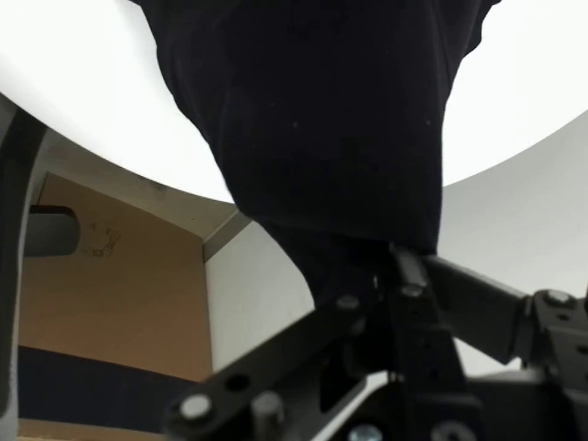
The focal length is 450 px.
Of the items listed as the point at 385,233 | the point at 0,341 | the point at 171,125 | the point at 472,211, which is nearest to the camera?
the point at 385,233

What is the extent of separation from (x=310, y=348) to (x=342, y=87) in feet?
0.301

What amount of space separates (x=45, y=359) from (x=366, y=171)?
1037 mm

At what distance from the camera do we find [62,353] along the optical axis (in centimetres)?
101.5

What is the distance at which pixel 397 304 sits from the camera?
11.9 cm

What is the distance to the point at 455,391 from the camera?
8.1 cm

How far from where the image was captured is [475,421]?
7.3cm

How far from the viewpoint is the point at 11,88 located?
462 millimetres

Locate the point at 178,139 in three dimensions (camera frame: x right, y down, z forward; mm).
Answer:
(-133, -94, 533)

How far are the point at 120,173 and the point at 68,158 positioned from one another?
0.457 feet

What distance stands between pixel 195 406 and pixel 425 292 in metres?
0.068

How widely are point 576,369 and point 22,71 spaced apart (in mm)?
512

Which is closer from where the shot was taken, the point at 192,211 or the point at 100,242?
the point at 100,242

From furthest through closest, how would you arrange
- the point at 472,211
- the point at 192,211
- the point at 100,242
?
the point at 192,211 > the point at 100,242 > the point at 472,211

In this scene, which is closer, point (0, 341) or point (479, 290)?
point (479, 290)

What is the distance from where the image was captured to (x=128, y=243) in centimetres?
136.2

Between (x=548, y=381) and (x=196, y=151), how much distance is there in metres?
0.508

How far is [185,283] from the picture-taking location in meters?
1.447

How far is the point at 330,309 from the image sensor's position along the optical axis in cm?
11.8

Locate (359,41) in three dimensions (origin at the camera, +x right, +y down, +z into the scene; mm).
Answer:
(23, -62, 153)

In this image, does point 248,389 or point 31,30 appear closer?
point 248,389

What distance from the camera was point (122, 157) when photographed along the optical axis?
0.538 meters

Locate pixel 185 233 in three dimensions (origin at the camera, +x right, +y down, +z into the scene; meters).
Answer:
(-0.369, 0.045, 1.582)
